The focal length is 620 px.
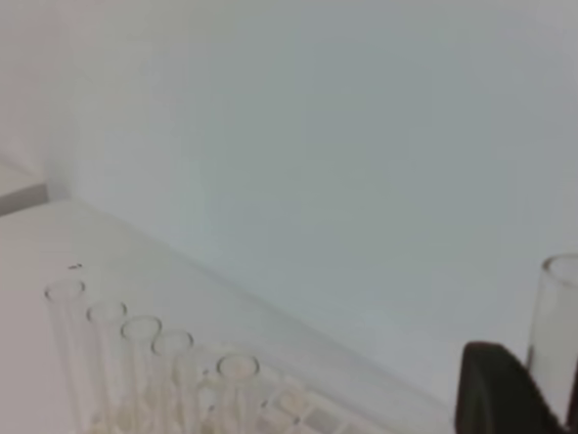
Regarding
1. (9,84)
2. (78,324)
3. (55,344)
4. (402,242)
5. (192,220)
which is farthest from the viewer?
(9,84)

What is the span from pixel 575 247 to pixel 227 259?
0.946ft

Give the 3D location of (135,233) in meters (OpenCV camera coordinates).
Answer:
(-0.149, 0.016, 0.607)

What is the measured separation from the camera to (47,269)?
1.794 feet

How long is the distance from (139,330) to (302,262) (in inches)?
9.47

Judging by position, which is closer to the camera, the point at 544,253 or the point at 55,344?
the point at 544,253

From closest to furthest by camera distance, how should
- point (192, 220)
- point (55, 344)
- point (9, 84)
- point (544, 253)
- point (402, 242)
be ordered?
point (544, 253) < point (402, 242) < point (55, 344) < point (192, 220) < point (9, 84)

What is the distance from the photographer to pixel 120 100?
1.849ft

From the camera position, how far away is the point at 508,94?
31.7 centimetres

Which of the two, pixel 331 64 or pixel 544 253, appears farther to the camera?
pixel 331 64

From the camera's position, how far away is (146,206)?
58.4 cm

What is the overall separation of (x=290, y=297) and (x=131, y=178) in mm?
206

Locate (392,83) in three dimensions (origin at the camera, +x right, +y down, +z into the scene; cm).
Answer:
(6.1, -7.8, 36.7)

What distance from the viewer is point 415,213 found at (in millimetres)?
380

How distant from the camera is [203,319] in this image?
1.614 feet

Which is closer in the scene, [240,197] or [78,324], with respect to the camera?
[78,324]

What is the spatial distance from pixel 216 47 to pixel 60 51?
215 millimetres

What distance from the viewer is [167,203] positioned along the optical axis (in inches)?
22.13

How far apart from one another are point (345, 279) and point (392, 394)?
0.273 ft

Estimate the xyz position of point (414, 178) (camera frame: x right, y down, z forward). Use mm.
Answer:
(75, -23, 373)

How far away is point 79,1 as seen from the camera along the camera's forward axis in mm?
561

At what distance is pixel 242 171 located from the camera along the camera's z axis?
0.483 m

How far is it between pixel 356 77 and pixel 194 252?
24.1 centimetres
